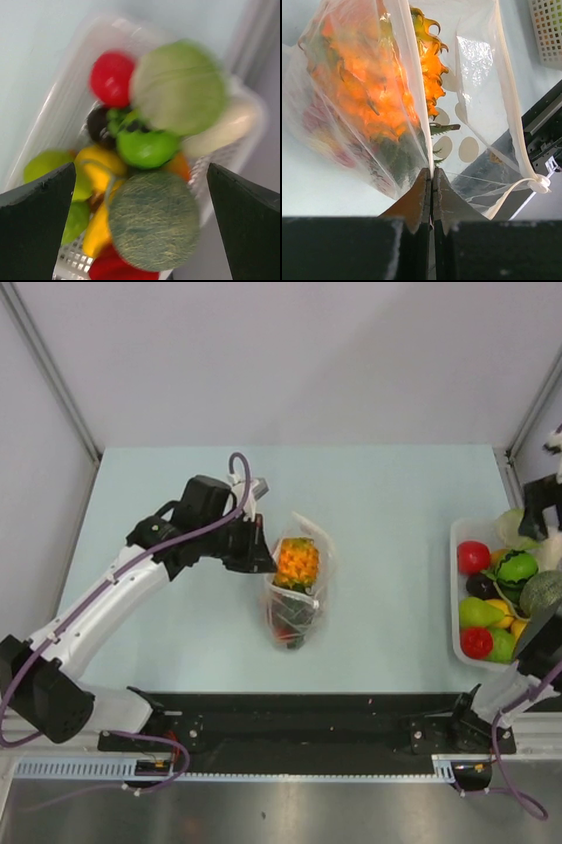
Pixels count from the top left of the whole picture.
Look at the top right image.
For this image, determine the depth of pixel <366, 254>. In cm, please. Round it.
3 cm
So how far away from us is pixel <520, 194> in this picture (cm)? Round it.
51 cm
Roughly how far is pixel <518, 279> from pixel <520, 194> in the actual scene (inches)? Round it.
21 in
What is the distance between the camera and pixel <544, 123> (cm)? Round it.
50 cm
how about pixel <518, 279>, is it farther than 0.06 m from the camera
no
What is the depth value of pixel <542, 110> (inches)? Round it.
21 in
